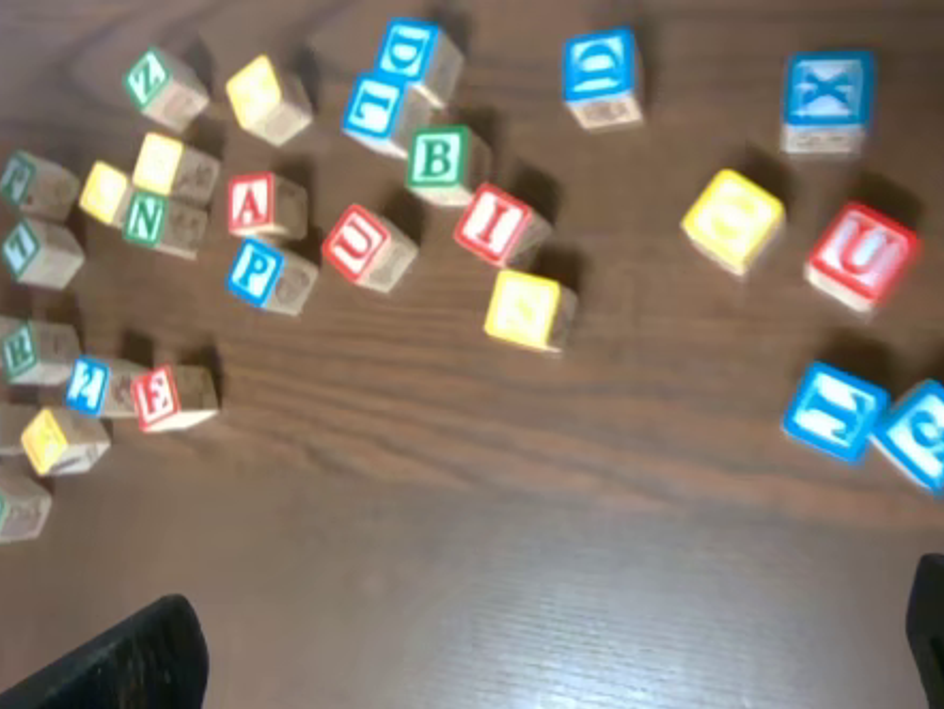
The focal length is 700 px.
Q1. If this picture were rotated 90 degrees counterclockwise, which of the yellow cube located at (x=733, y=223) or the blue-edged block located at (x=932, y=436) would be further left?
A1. The yellow cube

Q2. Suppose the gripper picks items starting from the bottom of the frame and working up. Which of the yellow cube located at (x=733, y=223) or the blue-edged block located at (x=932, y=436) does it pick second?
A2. The yellow cube

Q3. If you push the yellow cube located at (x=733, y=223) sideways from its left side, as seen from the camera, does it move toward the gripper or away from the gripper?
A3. Away from the gripper

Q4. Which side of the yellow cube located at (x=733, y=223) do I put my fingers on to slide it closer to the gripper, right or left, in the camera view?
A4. Right

